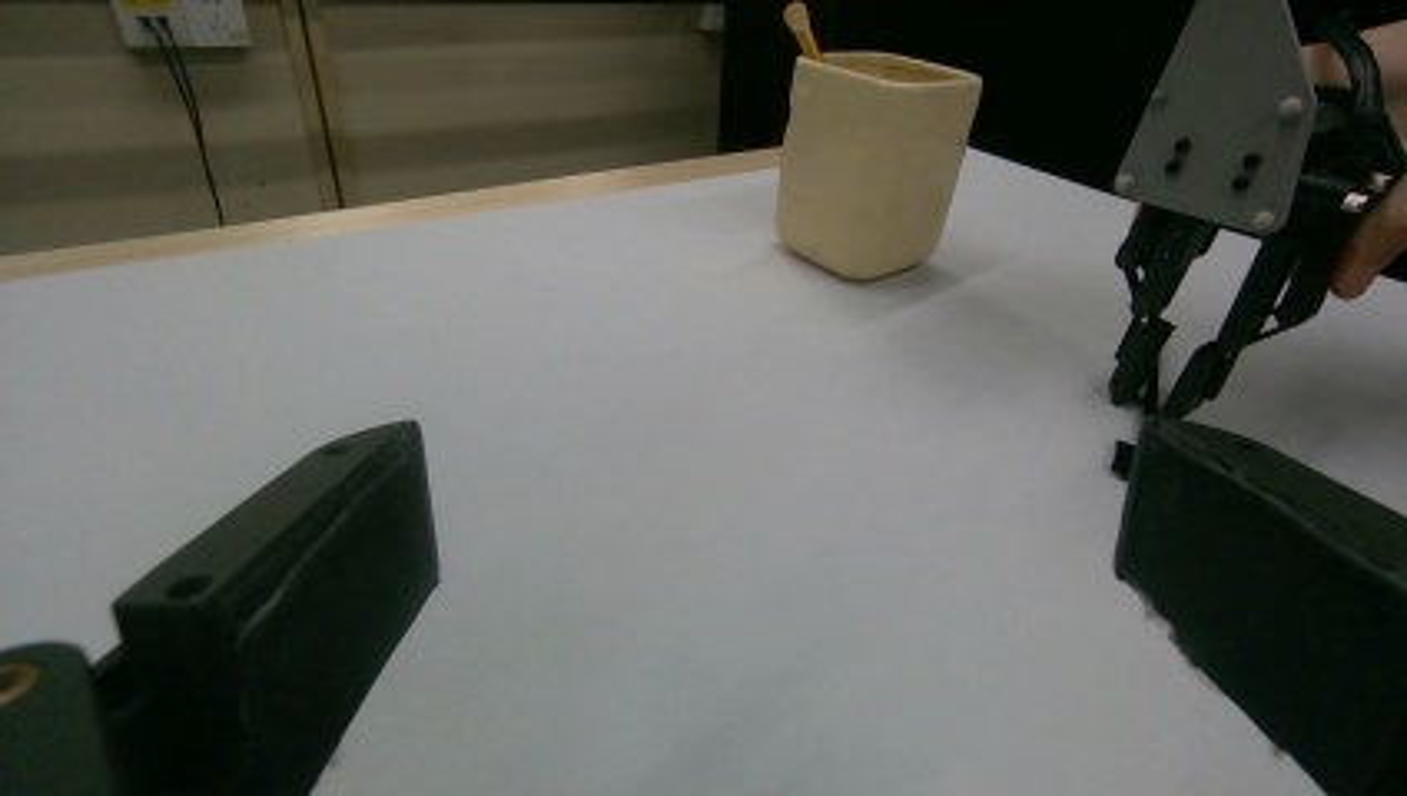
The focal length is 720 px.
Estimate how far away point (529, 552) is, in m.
0.228
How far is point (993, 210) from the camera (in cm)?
55.3
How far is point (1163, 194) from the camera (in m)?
0.260
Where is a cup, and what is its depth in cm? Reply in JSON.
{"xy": [881, 107], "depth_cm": 35.9}
